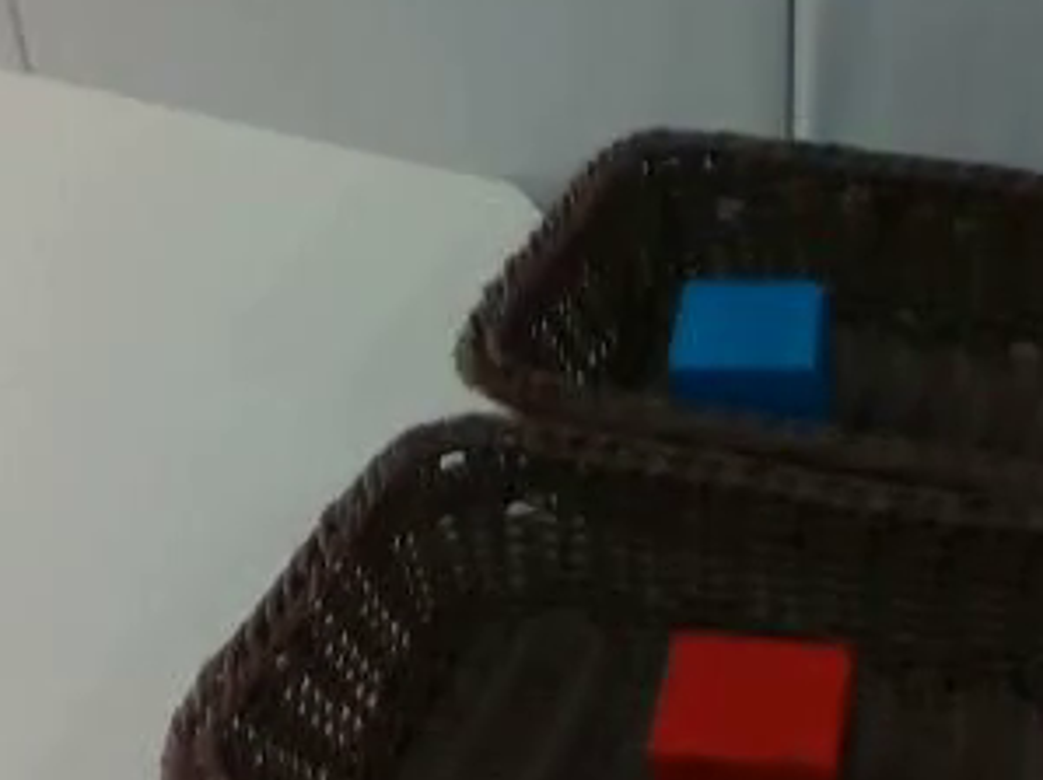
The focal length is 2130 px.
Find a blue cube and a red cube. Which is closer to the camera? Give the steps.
Blue cube: pixel (750, 348), depth ≈ 71.1 cm
Red cube: pixel (750, 718), depth ≈ 56.9 cm
Depths: 56.9 < 71.1
Closer to the camera: red cube
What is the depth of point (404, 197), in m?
0.94
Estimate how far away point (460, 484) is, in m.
0.68
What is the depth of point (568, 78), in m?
0.90
